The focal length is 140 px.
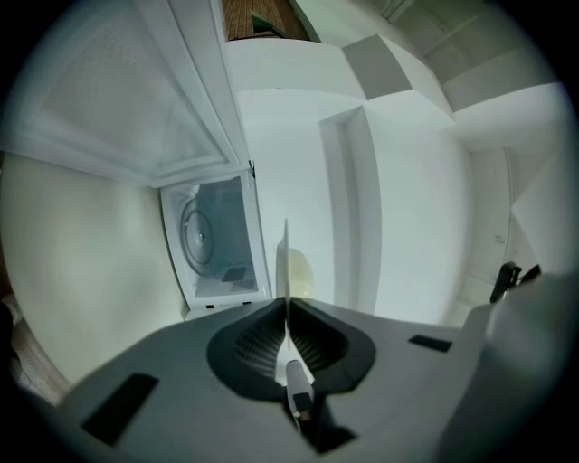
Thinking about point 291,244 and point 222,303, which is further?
point 291,244

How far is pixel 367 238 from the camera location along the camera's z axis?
59.3cm

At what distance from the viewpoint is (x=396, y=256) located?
0.530 metres

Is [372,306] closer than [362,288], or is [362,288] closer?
[372,306]

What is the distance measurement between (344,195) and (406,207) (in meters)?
0.301

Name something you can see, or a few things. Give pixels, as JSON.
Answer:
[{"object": "plate", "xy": [285, 259]}]

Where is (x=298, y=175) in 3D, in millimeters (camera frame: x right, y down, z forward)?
(41, -242, 579)

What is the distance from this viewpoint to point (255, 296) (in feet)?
1.026

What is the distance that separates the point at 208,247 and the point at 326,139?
686mm

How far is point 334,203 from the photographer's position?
2.037ft

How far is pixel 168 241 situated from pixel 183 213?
3.13 inches

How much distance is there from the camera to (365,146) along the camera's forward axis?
491mm

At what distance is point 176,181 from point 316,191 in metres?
0.521

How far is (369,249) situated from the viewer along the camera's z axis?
0.585m

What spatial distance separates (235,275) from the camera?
416 millimetres

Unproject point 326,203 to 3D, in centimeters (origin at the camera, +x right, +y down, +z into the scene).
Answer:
(17.3, -12.3, 61.4)

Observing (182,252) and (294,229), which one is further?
(294,229)

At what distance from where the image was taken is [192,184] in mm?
264
